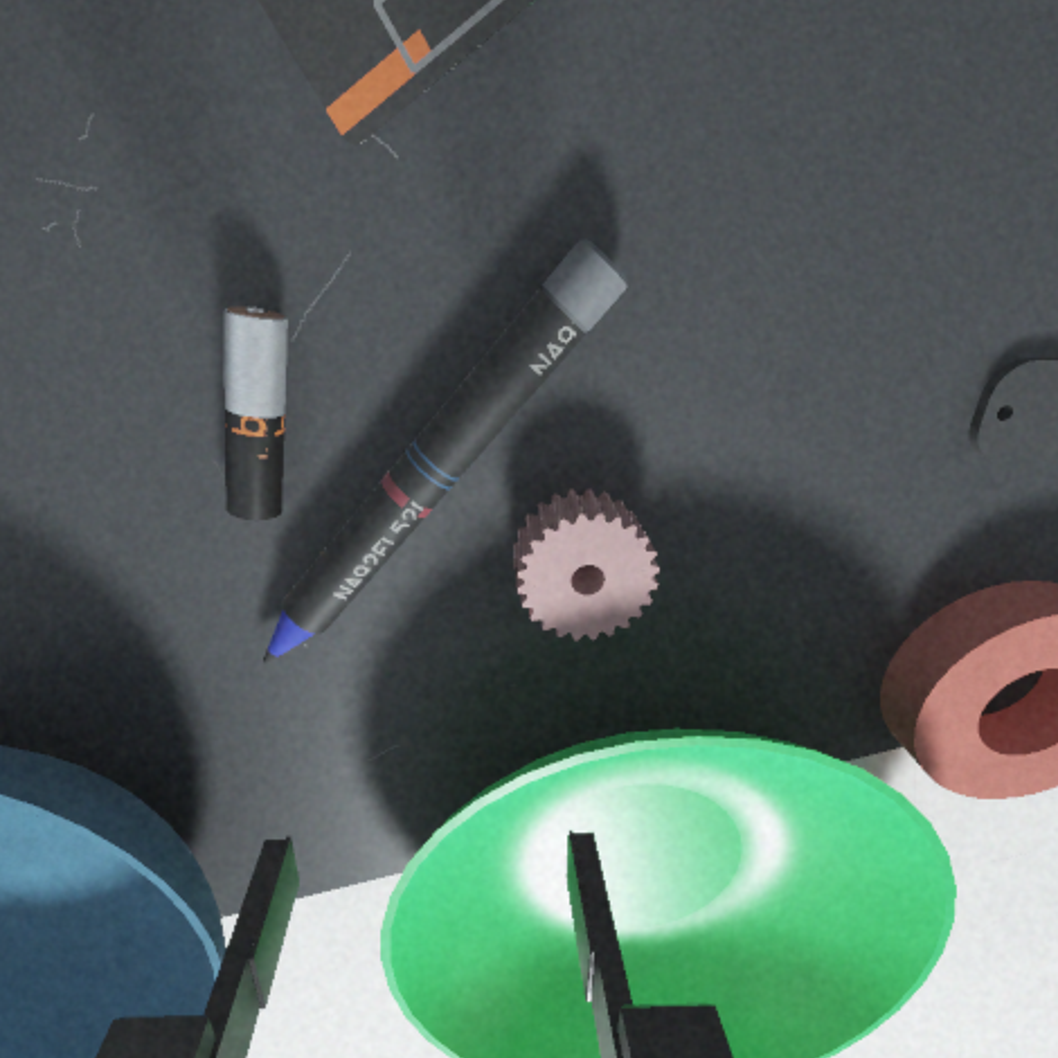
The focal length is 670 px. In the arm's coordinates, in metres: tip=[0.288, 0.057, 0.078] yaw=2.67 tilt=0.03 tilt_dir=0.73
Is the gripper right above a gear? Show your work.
Gear: at (575, 548)
Going straight down, the gripper lands at: (445, 654)
Error right in the picture ≈ 0.035 m
Error up in the picture ≈ 0.045 m
Picture right, in the arm's axes = (cos(yaw), sin(yaw)) = (cos(2.67), sin(2.67)) = (-0.891, 0.454)
Picture up, in the arm's axes = (-sin(yaw), cos(yaw)) = (-0.454, -0.891)
Move = error right · picture right + error up · picture up = 0.035 · (-0.891, 0.454) + 0.045 · (-0.454, -0.891) = (-0.052, -0.024) m
Goal = tip + move = (0.288, 0.057) + (-0.052, -0.024) = (0.236, 0.033) m
Length of the move = √((-0.052)² + (-0.024)²) = 0.057 m
Lined up (within 0.02 m)? 0.057 ≥ 0.02, so no
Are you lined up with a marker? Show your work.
Marker: at (453, 440)
Going straight down, the gripper lands at: (445, 654)
Error right in the picture ≈ 0.005 m
Error up in the picture ≈ 0.072 m
Picture right, in the arm's axes = (cos(yaw), sin(yaw)) = (cos(2.67), sin(2.67)) = (-0.891, 0.454)
Picture up, in the arm's axes = (-sin(yaw), cos(yaw)) = (-0.454, -0.891)
Move = error right · picture right + error up · picture up = 0.005 · (-0.891, 0.454) + 0.072 · (-0.454, -0.891) = (-0.037, -0.062) m
Goal = tip + move = (0.288, 0.057) + (-0.037, -0.062) = (0.251, -0.005) m
Length of the move = √((-0.037)² + (-0.062)²) = 0.072 m
Lined up (within 0.02 m)? 0.072 ≥ 0.02, so no
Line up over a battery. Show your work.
Battery: at (255, 410)
Going straight down, the gripper lands at: (445, 654)
Error right in the picture ≈ -0.043 m
Error up in the picture ≈ 0.079 m
Picture right, in the arm's axes = (cos(yaw), sin(yaw)) = (cos(2.67), sin(2.67)) = (-0.891, 0.454)
Picture up, in the arm's axes = (-sin(yaw), cos(yaw)) = (-0.454, -0.891)
Move = error right · picture right + error up · picture up = -0.043 · (-0.891, 0.454) + 0.079 · (-0.454, -0.891) = (0.002, -0.090) m
Goal = tip + move = (0.288, 0.057) + (0.002, -0.090) = (0.290, -0.033) m
Length of the move = √(0.002² + (-0.090)²) = 0.090 m
Lined up to begin with (within 0.02 m)? 0.090 ≥ 0.02, so no
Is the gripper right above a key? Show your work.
Key: at (1034, 410)
Going straight down, the gripper lands at: (445, 654)
Error right in the picture ≈ 0.153 m
Error up in the picture ≈ 0.075 m
Picture right, in the arm's axes = (cos(yaw), sin(yaw)) = (cos(2.67), sin(2.67)) = (-0.891, 0.454)
Picture up, in the arm's axes = (-sin(yaw), cos(yaw)) = (-0.454, -0.891)
Move = error right · picture right + error up · picture up = 0.153 · (-0.891, 0.454) + 0.075 · (-0.454, -0.891) = (-0.170, 0.003) m
Goal = tip + move = (0.288, 0.057) + (-0.170, 0.003) = (0.118, 0.060) m
Length of the move = √((-0.170)² + 0.003²) = 0.170 m
Lined up (within 0.02 m)? 0.170 ≥ 0.02, so no
